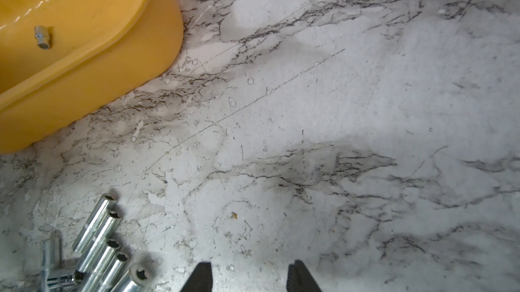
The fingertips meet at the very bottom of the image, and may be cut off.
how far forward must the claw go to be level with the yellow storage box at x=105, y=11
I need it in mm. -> Approximately 188 millimeters.
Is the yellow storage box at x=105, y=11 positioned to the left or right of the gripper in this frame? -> Left.
